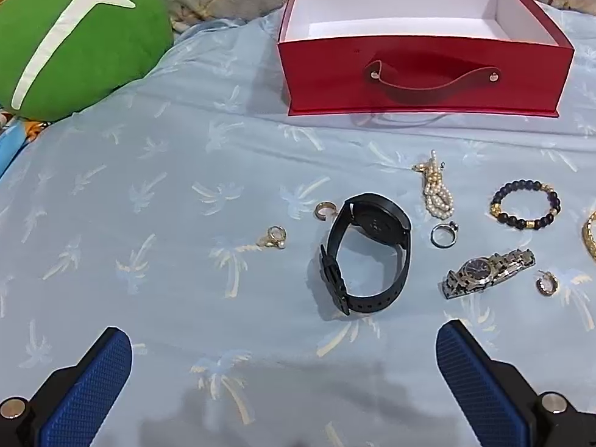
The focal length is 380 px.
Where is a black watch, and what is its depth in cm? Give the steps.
Pixel: (377, 215)
Edges: (365, 194), (365, 313)
Size in the image = 313 − 194 = 119 px
Physical size ≈ 8.1 cm
Distance from the camera = focal length × physical size ÷ size in the image = 380 × 8.1 ÷ 119 = 25.9 cm
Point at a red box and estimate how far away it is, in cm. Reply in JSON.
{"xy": [380, 39], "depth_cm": 32.9}
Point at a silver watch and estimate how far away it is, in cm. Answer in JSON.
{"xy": [479, 273], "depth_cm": 23.6}
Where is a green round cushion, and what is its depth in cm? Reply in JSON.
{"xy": [69, 39], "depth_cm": 50.2}
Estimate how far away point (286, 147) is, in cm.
37.2
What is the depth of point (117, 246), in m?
0.321
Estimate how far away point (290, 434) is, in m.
0.195
